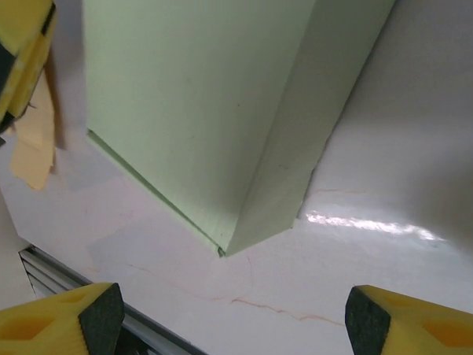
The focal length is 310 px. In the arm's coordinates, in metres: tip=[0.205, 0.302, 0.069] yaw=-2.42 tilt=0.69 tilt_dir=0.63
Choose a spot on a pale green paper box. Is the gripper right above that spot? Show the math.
Pale green paper box: pixel (217, 97)
Going straight down, the gripper lands at: (319, 225)
Offset right in the image ≈ -0.021 m
Offset up in the image ≈ 0.056 m
Image right, in the arm's axes = (cos(yaw), sin(yaw)) = (cos(-2.42), sin(-2.42)) = (-0.751, -0.661)
Image up, in the arm's axes = (-sin(yaw), cos(yaw)) = (0.661, -0.751)
Move = offset right × image right + offset up × image up = -0.021 × (-0.751, -0.661) + 0.056 × (0.661, -0.751) = (0.053, -0.028) m
Target = tip + move = (0.205, 0.302) + (0.053, -0.028) = (0.258, 0.274) m
Length of the move = √(0.053² + (-0.028)²) = 0.060 m
Lined up (within 0.02 m)? 0.060 ≥ 0.02, so no
